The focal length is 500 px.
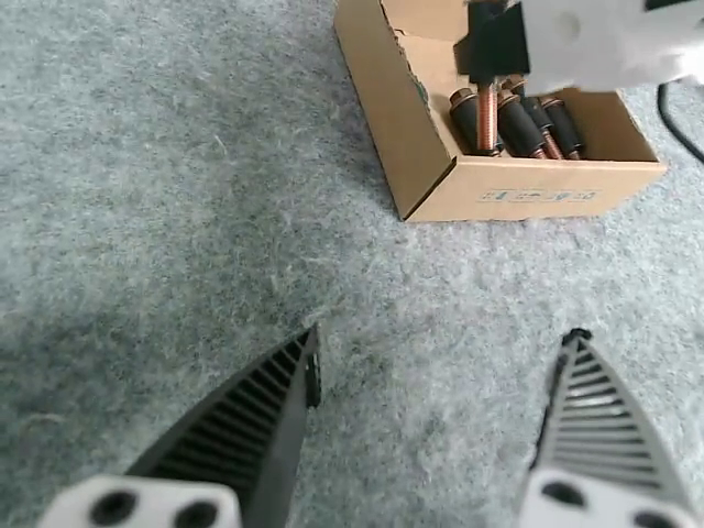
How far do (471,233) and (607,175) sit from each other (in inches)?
3.00

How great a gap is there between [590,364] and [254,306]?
0.13 m

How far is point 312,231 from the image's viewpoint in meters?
0.23

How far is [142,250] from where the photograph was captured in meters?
0.20

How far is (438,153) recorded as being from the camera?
222 mm

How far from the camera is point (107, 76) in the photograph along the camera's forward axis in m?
0.23

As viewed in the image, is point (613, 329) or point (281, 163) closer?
point (281, 163)

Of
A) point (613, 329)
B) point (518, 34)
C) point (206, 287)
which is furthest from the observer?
point (613, 329)

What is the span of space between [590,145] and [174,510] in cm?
33.0

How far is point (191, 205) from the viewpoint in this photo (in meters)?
0.22

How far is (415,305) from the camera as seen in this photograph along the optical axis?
235 mm

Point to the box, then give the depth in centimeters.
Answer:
(528, 198), 26.2 centimeters

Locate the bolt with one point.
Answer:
[486,116]

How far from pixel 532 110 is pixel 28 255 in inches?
11.33

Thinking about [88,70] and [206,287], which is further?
[88,70]

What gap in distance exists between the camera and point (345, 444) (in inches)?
7.52

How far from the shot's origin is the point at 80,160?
0.679ft

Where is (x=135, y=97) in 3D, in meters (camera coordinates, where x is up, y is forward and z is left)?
(0.077, 0.232, 0.100)

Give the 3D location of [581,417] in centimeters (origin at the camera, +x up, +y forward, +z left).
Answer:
(-2.9, 9.4, -4.3)
